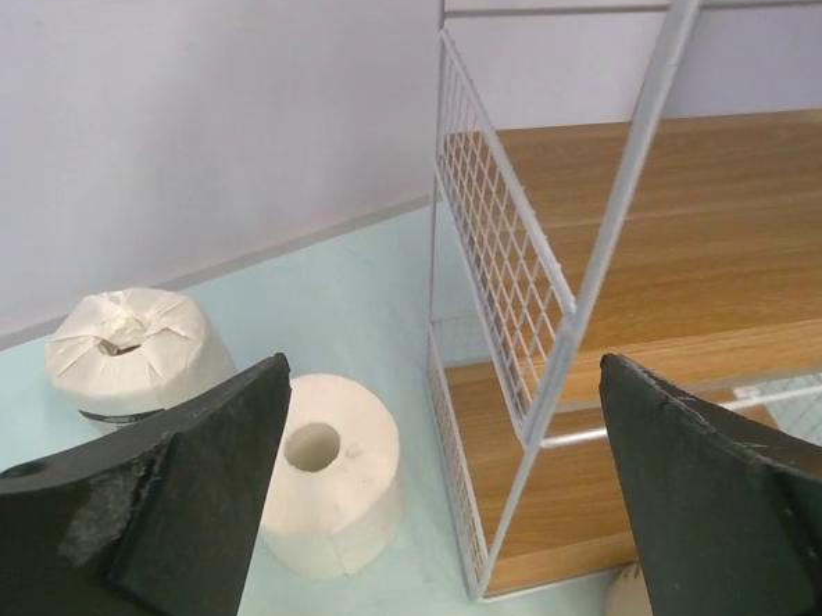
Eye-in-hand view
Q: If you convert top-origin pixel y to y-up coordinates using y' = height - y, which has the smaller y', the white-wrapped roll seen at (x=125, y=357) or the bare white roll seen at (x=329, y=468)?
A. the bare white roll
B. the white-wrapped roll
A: A.
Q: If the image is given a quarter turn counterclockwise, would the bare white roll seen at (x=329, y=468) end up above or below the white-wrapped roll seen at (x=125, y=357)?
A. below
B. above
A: B.
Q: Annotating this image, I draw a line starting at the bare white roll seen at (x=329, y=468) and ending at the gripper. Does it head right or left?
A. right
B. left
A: A.
